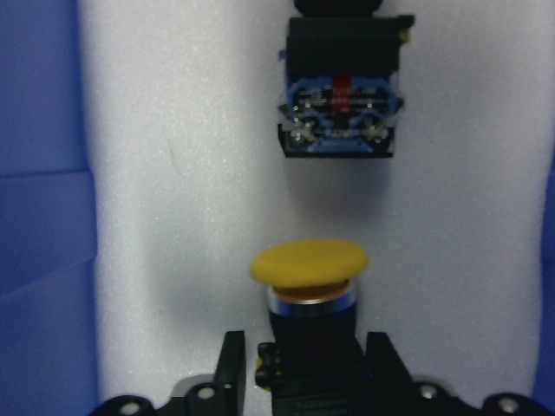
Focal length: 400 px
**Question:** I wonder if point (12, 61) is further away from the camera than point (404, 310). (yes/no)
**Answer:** no

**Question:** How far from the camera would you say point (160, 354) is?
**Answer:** about 6.3 inches

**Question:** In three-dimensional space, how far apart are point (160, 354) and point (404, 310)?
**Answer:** about 3.9 inches

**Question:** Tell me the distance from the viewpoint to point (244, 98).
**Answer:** about 5.8 inches

